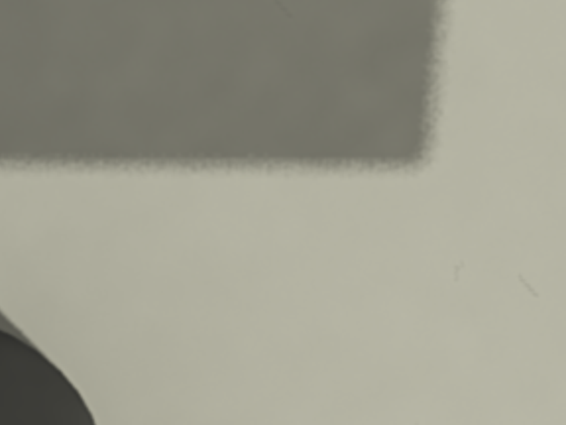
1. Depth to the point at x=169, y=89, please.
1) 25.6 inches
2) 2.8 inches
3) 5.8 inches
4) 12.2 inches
3
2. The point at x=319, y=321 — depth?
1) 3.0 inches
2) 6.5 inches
2
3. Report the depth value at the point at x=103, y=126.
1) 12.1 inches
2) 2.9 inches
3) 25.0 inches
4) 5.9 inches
4
